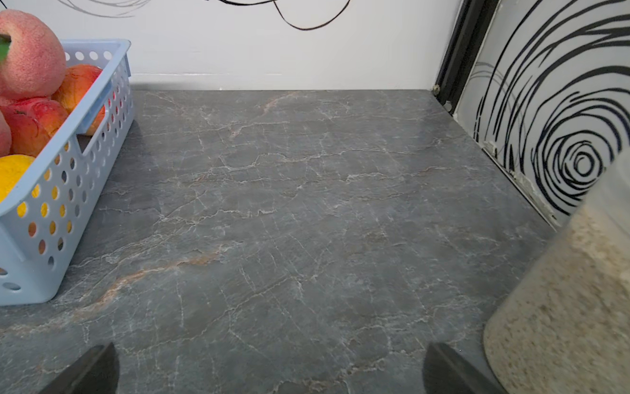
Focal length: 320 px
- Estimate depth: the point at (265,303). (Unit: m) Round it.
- It's 0.21 m away.
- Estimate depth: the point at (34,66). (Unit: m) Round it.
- It's 0.22 m away.
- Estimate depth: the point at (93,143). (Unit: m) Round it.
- It's 0.24 m away.
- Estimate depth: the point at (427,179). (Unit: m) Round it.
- It's 0.33 m away.
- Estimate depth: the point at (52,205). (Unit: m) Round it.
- It's 0.18 m away.
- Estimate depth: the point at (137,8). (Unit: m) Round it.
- It's 0.39 m away.
